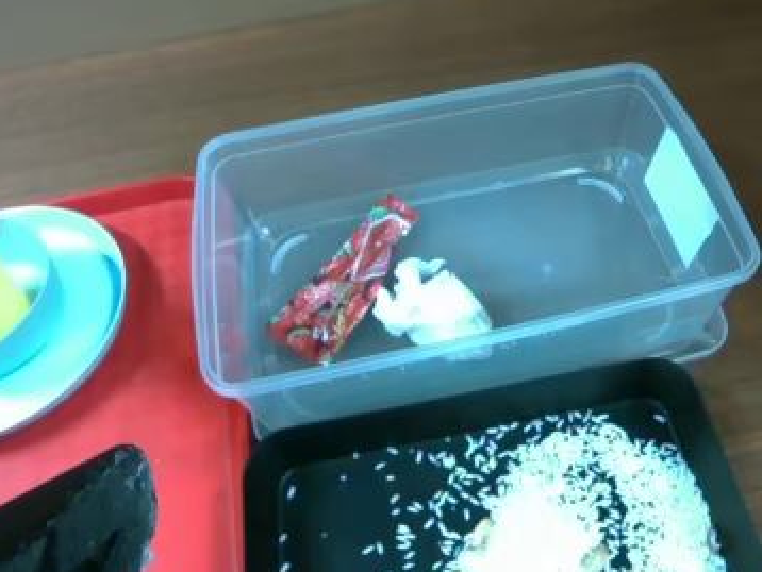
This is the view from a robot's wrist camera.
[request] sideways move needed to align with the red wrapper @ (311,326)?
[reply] 11.6 centimetres left
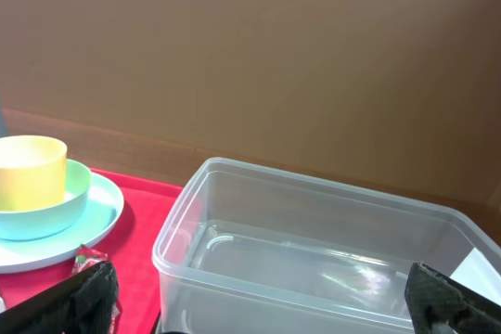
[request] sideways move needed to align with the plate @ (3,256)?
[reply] 25.0 centimetres left
